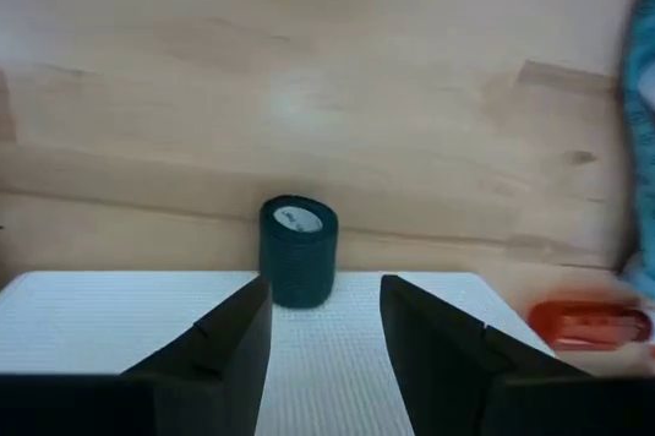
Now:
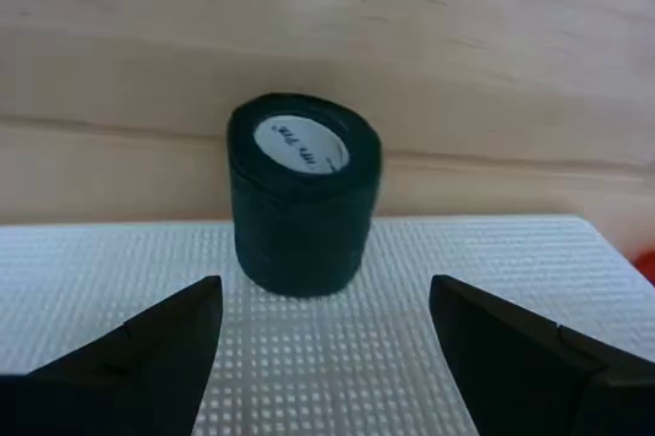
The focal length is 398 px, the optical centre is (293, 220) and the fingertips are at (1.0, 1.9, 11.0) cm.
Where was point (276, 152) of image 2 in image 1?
[285, 223]
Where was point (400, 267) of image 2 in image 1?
[356, 297]
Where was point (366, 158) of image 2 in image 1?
[331, 225]
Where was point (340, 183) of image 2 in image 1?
[319, 235]
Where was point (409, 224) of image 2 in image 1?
[359, 274]
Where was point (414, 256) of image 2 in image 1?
[364, 292]
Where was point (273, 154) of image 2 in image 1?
[283, 223]
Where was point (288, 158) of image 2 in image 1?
[291, 225]
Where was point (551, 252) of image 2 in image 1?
[450, 291]
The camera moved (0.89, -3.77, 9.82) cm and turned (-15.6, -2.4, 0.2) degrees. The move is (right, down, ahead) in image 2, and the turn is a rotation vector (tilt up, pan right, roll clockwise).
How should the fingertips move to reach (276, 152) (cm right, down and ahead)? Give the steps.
Match in image 1: (285, 223)
Lens distortion: small
With the camera's turn undone = (285, 223) rotated by (15.6, 2.4, -0.2) degrees = (302, 112)
Disparity in y = 112 − 152 = -40 px
Pixels from centre = 112 − 220 = -108 px
Depth = (focal length × move down − pixels from centre × move ahead) ÷ disparity = (398 × (-3.77) − (-108) × 9.82) ÷ (-40) = (-1500.46 − (-1060.56)) ÷ (-40) = -439.9 ÷ (-40) = 11.0 cm
Right of the camera = (x − centre x) × depth ÷ focal length = (276 − 293) × 11.0 ÷ 398 = -0.5 cm
Down from the camera = (y − centre y) × depth ÷ focal length = (152 − 220) × 11.0 ÷ 398 = -1.9 cm
Offset = (right, down, depth) − fingertips = (-0.5, -1.9, 11.0) − (1.0, 1.9, 11.0) = (-1.5, -3.8, 0.0) cm
Would the fingertips close on that exact spot? no
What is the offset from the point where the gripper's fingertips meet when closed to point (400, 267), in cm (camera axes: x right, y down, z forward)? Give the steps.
Match in image 1: (356, 297)
Lens distortion: small
With the camera's turn undone = (356, 297) rotated by (15.6, 2.4, -0.2) degrees = (372, 188)
Disparity in y = 188 − 267 = -79 px
Pixels from centre = 188 − 220 = -32 px
Depth = (focal length × move down − pixels from centre × move ahead) ÷ disparity = (398 × (-3.77) − (-32) × 9.82) ÷ (-79) = (-1500.46 − (-314.24)) ÷ (-79) = -1186.22 ÷ (-79) = 15.0 cm
Right of the camera = (x − centre x) × depth ÷ focal length = (400 − 293) × 15.0 ÷ 398 = 4.0 cm
Down from the camera = (y − centre y) × depth ÷ focal length = (267 − 220) × 15.0 ÷ 398 = 1.8 cm
Offset = (right, down, depth) − fingertips = (4.0, 1.8, 15.0) − (1.0, 1.9, 11.0) = (3.0, -0.1, 4.0) cm
Would the fingertips close on that exact spot? no
